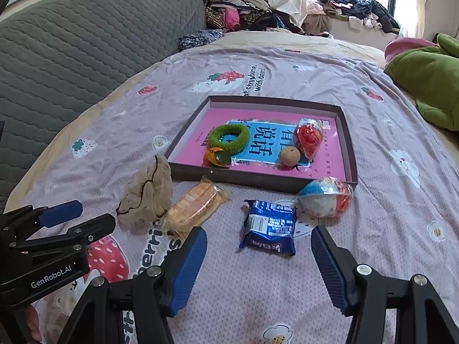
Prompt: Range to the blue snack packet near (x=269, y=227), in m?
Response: 0.220 m.

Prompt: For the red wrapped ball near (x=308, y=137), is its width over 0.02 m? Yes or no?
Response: Yes.

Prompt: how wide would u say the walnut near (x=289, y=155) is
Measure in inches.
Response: 1.3 in.

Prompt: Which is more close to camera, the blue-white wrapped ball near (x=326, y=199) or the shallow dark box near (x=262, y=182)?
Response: The blue-white wrapped ball.

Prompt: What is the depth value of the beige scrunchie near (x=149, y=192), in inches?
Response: 9.2 in.

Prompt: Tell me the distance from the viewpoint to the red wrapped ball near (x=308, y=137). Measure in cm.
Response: 30.8 cm.

